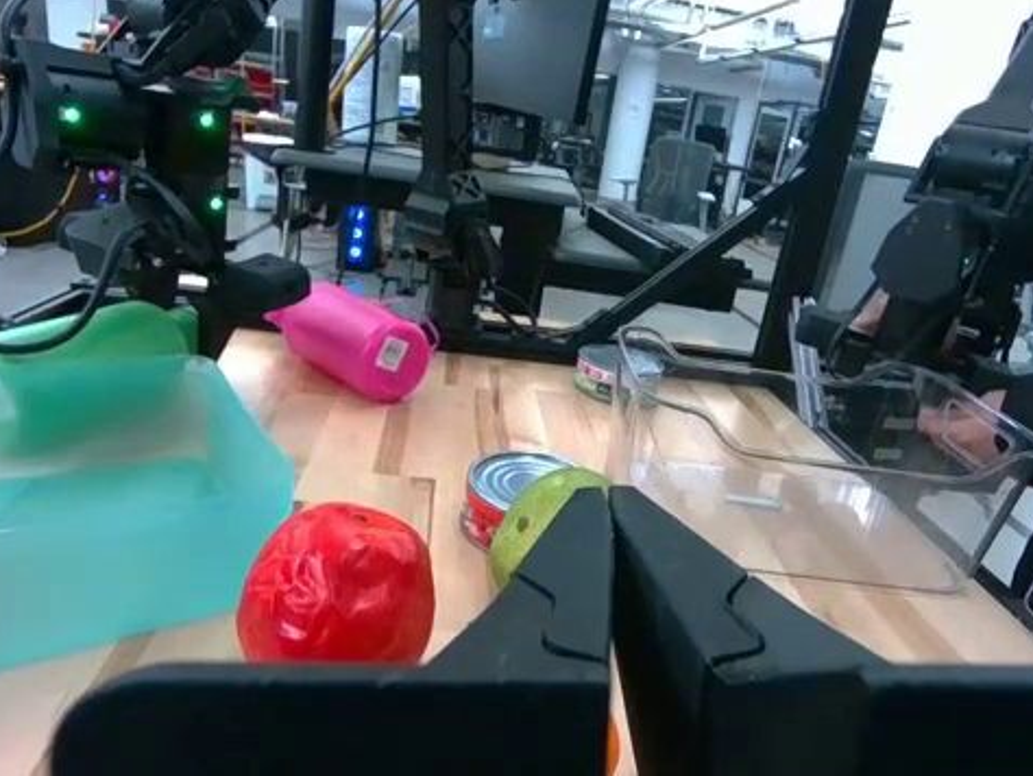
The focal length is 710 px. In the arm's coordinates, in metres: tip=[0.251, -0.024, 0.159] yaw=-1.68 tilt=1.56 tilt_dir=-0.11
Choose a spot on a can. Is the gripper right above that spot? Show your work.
Can: at (502, 471)
Spot straight below the gripper: below the picture
Gap right in the picture ≈ -0.017 m
Gap up in the picture ≈ 0.303 m
Picture right, in the arm's axes = (cos(yaw), sin(yaw)) = (cos(-1.68), sin(-1.68)) = (-0.109, -0.994)
Picture up, in the arm's axes = (-sin(yaw), cos(yaw)) = (0.994, -0.109)
Move = gap right × picture right + gap up × picture up = -0.017 × (-0.109, -0.994) + 0.303 × (0.994, -0.109) = (0.303, -0.016) m
Target = tip + move = (0.251, -0.024) + (0.303, -0.016) = (0.554, -0.040) m
Distance to move = √(0.303² + (-0.016)²) = 0.303 m
Lined up (within 0.02 m)? 0.303 ≥ 0.02, so no
